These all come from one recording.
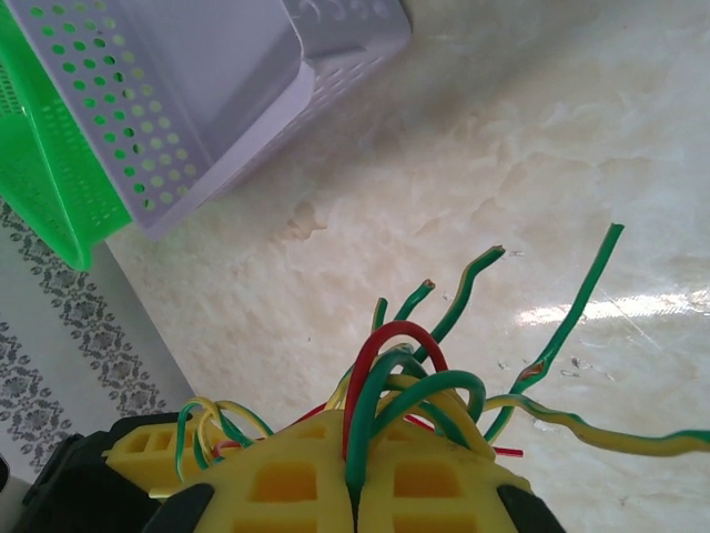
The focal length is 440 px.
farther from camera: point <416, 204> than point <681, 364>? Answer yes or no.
yes
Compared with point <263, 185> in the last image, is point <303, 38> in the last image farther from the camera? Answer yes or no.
no
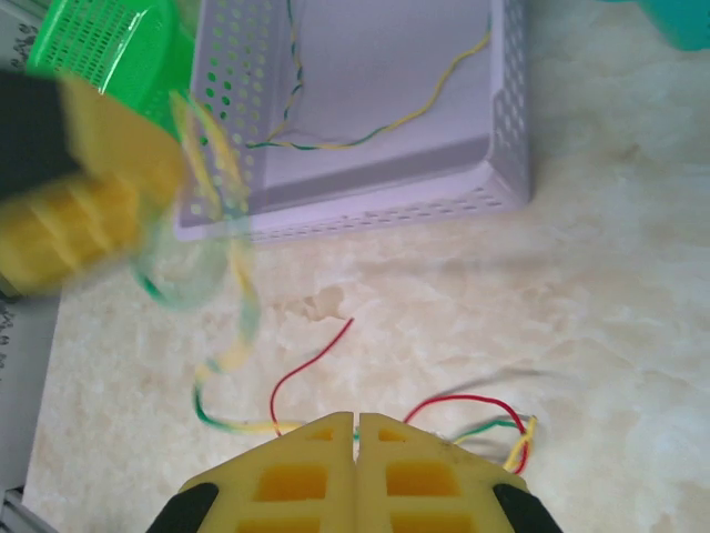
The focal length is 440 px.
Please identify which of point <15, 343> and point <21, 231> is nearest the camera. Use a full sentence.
Measured from the camera, the closer of point <15, 343> and point <21, 231> is point <21, 231>.
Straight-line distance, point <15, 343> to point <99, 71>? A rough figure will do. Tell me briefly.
Point <15, 343> and point <99, 71> sit about 43 cm from each other.
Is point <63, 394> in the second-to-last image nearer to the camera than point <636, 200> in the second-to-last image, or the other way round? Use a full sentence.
Checking point <636, 200> in the second-to-last image against point <63, 394> in the second-to-last image, the one with less depth is point <636, 200> in the second-to-last image.
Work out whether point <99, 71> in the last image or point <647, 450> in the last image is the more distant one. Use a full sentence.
Of point <99, 71> in the last image and point <647, 450> in the last image, the more remote from the camera is point <99, 71> in the last image.
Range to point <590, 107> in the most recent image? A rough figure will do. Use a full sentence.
The distance from the camera to point <590, 107> in the most recent image is 25 cm.
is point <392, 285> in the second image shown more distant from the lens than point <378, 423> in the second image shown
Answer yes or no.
yes
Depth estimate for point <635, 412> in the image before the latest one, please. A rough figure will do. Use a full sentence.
In camera coordinates, point <635, 412> in the image before the latest one has a depth of 22 cm.
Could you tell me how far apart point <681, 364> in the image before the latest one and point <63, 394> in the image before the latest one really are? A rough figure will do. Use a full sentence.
The Euclidean distance from point <681, 364> in the image before the latest one to point <63, 394> in the image before the latest one measures 81 cm.
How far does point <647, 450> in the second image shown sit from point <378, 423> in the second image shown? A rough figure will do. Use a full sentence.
The distance from point <378, 423> in the second image shown to point <647, 450> in the second image shown is 19 cm.
